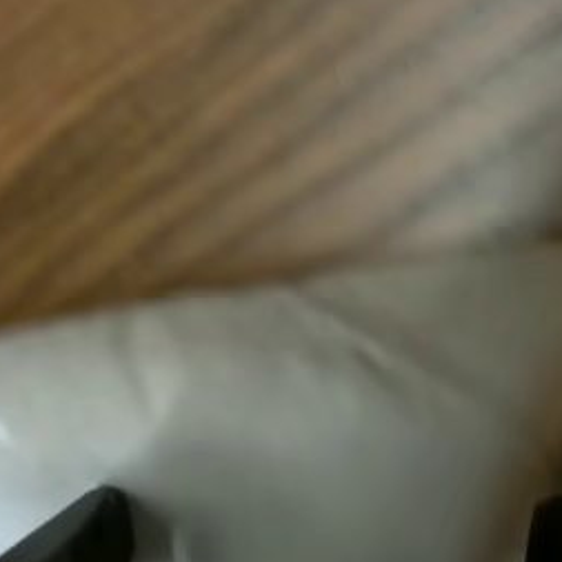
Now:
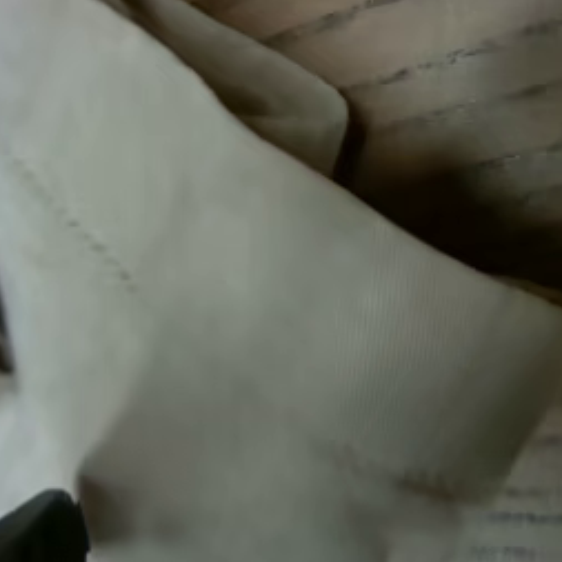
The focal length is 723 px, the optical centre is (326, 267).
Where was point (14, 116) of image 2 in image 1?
hidden
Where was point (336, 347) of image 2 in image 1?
out of view
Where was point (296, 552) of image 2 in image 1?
out of view
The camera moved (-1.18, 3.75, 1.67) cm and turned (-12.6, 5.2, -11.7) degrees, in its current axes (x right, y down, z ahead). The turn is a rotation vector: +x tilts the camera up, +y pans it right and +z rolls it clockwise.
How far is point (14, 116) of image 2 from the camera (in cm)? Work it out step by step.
Same point in image 1: hidden, so can't triangulate
Depth by eye ≈ 11.9 cm
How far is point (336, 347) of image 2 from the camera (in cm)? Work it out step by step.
Same point in image 1: out of view, so can't triangulate
Depth by eye ≈ 11.2 cm
